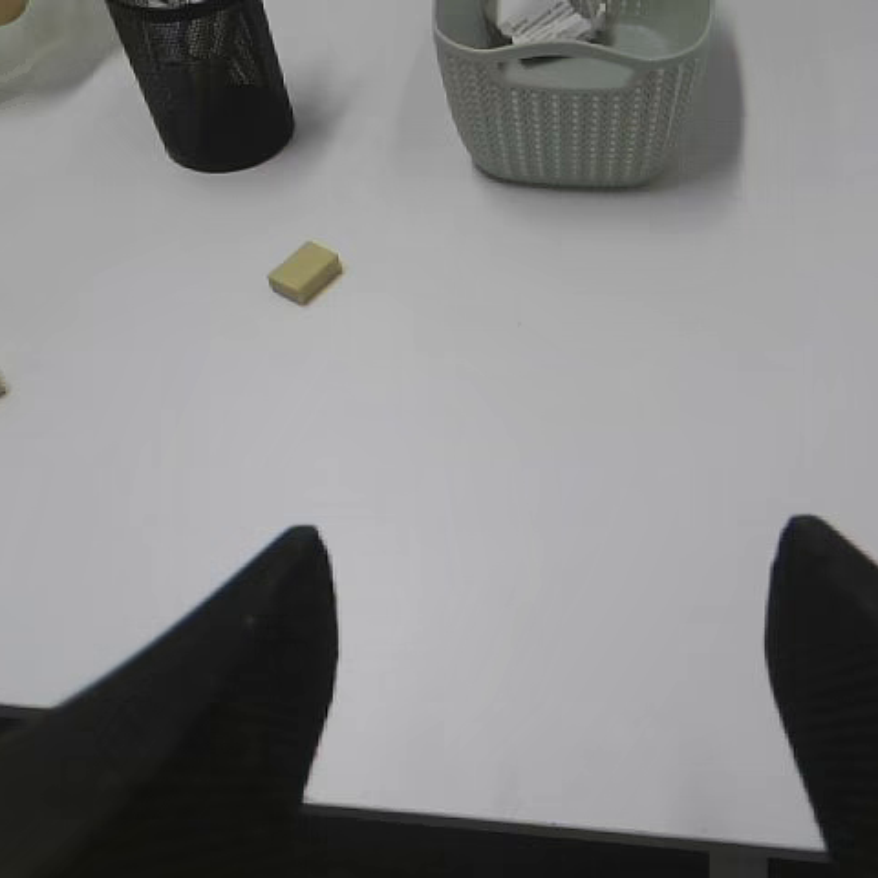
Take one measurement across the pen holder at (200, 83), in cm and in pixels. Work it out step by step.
Physical size ≈ 7.6 cm
Opposite edges: (142, 94), (276, 57)
Size in the image = √((276 − 142)² + (94 − 57)²) = 139 px
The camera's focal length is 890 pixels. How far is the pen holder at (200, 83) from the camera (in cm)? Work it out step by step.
Distance = focal length × physical size ÷ size in the image = 890 × 7.6 ÷ 139 = 48.7 cm
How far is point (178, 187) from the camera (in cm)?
52.1
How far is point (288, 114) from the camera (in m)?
0.543
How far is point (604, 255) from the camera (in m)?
0.487
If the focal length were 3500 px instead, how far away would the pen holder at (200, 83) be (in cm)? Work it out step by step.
Distance = focal length × physical size ÷ size in the image = 3500 × 7.6 ÷ 139 = 191.4 cm
